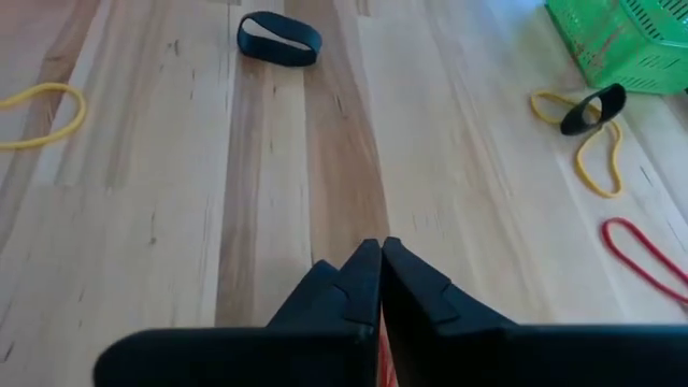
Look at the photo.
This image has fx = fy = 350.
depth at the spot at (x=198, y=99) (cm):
20.6
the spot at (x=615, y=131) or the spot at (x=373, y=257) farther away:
spot at (x=615, y=131)
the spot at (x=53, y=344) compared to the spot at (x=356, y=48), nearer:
spot at (x=53, y=344)
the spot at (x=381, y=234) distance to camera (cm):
19.0
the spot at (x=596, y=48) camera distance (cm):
29.1
